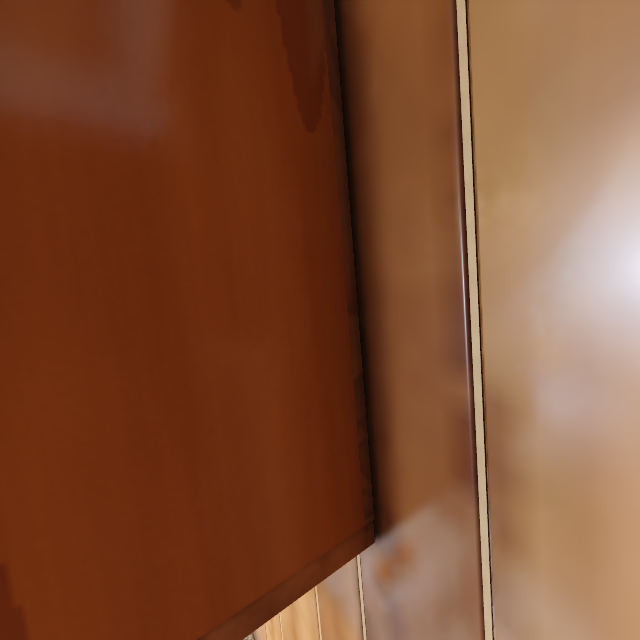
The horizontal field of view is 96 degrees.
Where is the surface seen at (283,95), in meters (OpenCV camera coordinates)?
(-0.023, -0.138, 0.177)

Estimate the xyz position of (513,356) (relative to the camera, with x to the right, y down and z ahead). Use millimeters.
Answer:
(88, 17, 130)

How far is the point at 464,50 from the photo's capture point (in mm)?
134

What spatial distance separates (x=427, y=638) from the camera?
0.197m

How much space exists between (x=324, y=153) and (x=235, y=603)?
0.933 feet

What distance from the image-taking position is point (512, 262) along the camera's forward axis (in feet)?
0.414

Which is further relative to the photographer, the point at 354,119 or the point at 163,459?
the point at 354,119

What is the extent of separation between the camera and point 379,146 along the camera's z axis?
18.1cm

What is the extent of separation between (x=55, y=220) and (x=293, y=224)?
115mm

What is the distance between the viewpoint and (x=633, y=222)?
0.095 metres

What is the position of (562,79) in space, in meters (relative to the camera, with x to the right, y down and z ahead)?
(0.089, -0.088, 0.105)

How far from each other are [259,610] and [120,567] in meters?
0.092

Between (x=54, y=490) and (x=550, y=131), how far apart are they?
0.249 meters

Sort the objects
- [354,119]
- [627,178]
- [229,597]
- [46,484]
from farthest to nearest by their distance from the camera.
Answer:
[354,119], [229,597], [46,484], [627,178]

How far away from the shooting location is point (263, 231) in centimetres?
17.2

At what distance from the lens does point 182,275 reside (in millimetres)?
149

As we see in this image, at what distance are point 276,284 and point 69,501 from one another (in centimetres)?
14.1

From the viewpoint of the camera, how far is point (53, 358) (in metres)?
0.122

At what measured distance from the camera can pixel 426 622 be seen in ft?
0.643

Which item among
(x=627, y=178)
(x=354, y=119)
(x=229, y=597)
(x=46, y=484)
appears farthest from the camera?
(x=354, y=119)

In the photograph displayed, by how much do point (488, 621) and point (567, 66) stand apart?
0.865ft

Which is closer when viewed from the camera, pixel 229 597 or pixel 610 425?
pixel 610 425

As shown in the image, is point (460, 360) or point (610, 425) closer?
point (610, 425)
